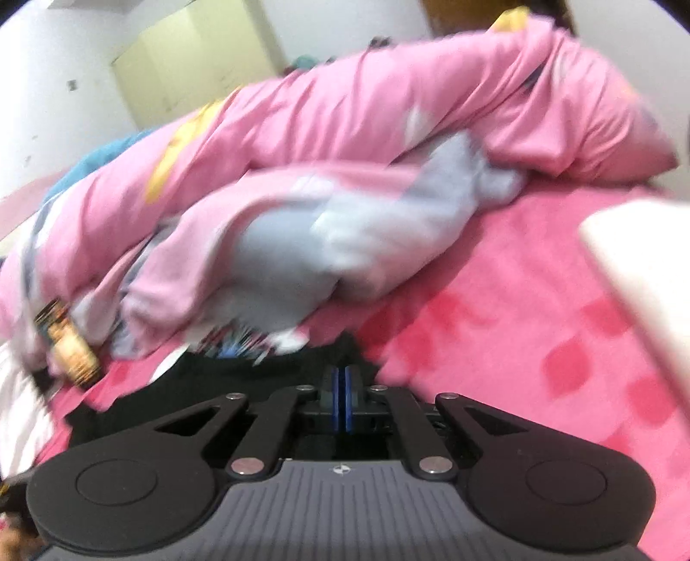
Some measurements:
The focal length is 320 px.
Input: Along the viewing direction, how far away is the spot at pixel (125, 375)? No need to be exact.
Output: Estimated at 38 cm.
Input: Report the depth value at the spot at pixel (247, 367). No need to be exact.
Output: 29 cm from the camera.
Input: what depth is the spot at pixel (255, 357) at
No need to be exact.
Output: That's 30 cm.
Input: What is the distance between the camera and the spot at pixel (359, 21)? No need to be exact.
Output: Maybe 153 cm.
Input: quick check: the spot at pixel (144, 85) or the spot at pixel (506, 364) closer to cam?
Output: The spot at pixel (506, 364) is in front.
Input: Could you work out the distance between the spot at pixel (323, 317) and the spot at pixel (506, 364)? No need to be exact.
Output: About 18 cm apart.
